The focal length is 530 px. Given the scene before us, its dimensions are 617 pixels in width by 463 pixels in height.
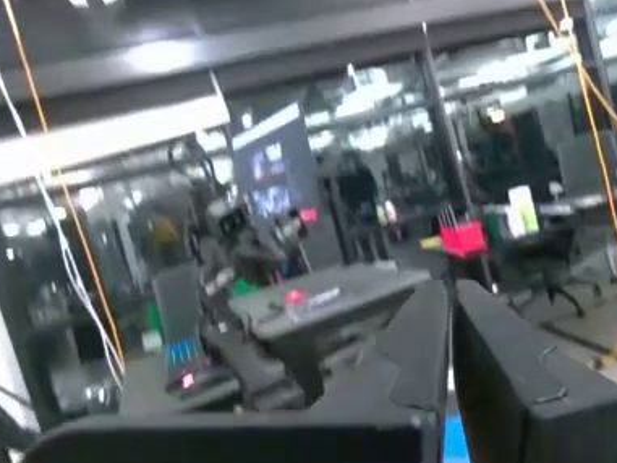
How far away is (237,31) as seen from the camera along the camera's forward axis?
3.621 m

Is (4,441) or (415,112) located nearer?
(4,441)

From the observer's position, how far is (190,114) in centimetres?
372.7

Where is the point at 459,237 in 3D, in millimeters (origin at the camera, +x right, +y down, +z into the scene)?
(729, 28, 2463)

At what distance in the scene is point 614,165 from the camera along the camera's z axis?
11.458 ft

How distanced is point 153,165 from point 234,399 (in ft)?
9.276

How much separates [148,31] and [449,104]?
7.061 ft

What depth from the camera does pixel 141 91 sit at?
368.1 cm

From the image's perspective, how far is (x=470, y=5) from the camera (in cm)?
376.7

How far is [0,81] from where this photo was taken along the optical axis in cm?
352.6

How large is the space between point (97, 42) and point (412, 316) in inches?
154.48

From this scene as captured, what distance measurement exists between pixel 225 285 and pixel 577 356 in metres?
2.625

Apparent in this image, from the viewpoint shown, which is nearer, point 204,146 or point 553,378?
point 553,378

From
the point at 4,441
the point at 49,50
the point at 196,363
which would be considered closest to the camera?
the point at 4,441

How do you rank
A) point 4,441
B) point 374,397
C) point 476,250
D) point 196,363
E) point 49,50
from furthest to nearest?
point 49,50, point 476,250, point 196,363, point 4,441, point 374,397

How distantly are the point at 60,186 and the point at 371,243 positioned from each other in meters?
2.118

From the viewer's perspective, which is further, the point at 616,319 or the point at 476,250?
the point at 616,319

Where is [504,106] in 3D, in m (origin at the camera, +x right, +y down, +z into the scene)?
(1.538, -0.988, 3.907)

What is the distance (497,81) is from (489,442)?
4.261m

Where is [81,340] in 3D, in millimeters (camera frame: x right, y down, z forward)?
(-1479, 722, 3806)

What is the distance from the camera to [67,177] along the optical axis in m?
3.700

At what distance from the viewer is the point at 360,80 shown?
12.636ft

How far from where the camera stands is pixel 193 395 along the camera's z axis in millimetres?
1191
